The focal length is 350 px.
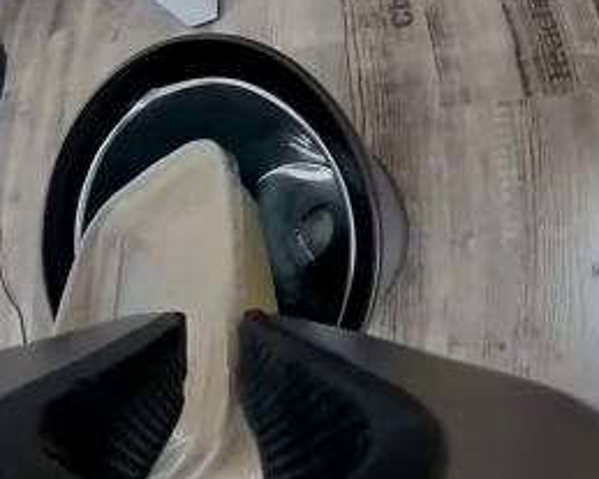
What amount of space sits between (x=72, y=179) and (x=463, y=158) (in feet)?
1.293

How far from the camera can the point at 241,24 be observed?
0.470m

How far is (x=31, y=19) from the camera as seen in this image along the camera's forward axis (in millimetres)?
712

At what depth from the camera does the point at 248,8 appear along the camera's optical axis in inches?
18.33

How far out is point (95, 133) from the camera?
8.48 inches

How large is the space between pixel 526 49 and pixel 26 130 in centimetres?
99.9

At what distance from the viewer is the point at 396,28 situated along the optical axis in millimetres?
403

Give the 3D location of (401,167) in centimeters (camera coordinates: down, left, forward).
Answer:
(-8.0, -12.0, 41.6)

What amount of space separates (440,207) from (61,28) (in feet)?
2.999

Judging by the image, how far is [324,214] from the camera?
40.5 centimetres

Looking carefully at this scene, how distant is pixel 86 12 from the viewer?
607 millimetres

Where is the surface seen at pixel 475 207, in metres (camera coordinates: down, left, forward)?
(-0.029, -0.195, 0.394)

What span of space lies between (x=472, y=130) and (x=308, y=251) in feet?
0.755

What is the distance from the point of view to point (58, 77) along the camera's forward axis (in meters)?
0.631

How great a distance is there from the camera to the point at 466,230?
1.307 ft

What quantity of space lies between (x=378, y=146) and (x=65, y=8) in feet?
2.817

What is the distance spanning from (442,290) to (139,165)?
1.124 feet

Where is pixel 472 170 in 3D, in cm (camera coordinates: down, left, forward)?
(-6.9, -19.6, 39.2)
